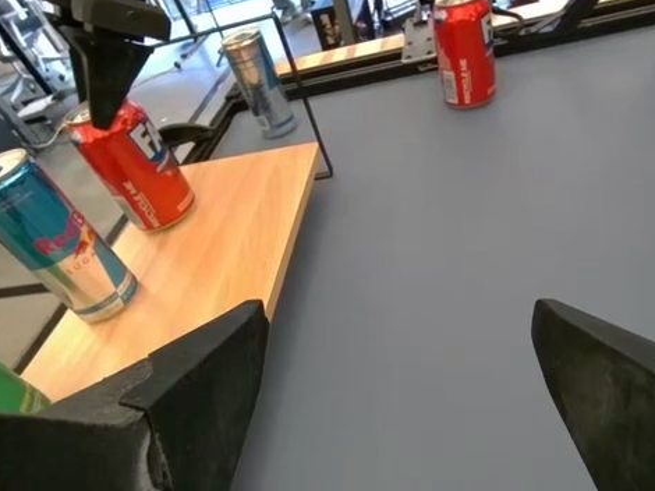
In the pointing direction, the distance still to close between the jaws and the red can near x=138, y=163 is 304 mm.
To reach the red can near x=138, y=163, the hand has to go left.
